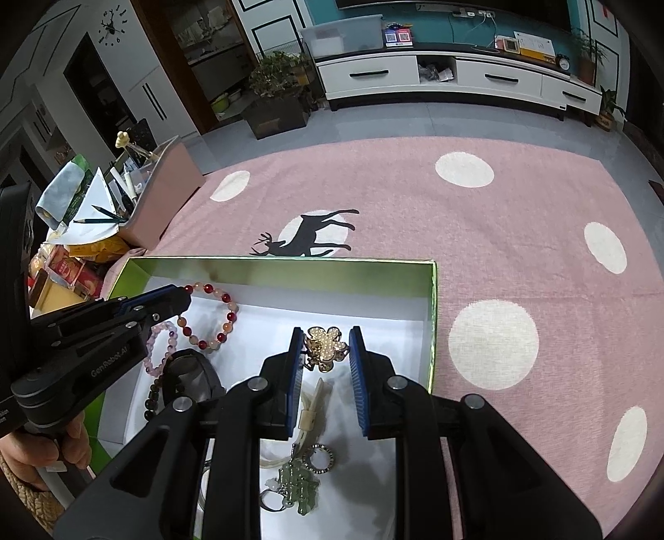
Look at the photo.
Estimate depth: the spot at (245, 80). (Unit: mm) Approx. 2697 mm.
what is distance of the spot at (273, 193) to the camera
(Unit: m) Approx. 0.313 m.
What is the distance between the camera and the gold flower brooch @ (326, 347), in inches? Approx. 4.7 in.
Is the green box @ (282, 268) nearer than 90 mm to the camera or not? Nope.
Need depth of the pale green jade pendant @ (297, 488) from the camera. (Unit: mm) Approx. 119 mm.
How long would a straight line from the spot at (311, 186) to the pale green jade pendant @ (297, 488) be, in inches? Approx. 11.9 in.
